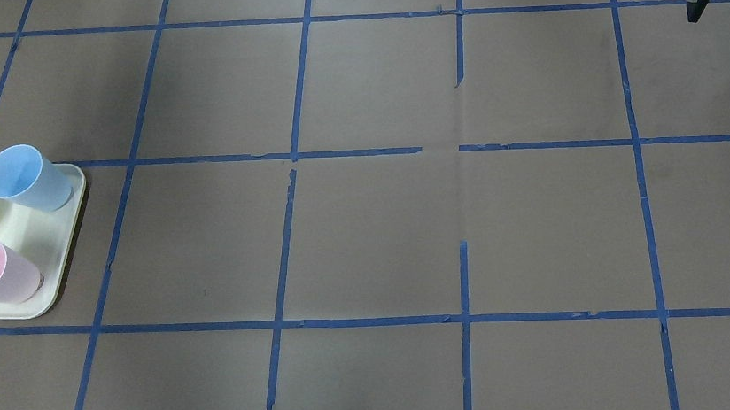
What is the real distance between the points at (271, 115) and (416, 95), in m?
0.219
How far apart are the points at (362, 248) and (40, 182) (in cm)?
43.5
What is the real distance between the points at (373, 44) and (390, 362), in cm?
47.5
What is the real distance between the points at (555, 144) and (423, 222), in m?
0.216
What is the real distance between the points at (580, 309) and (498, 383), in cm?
13.8
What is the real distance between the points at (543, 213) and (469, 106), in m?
0.195
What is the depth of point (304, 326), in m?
0.794
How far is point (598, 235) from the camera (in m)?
0.825
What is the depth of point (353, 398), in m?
0.752
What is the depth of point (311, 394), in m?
0.757
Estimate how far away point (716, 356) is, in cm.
74.7
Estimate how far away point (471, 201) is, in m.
0.850
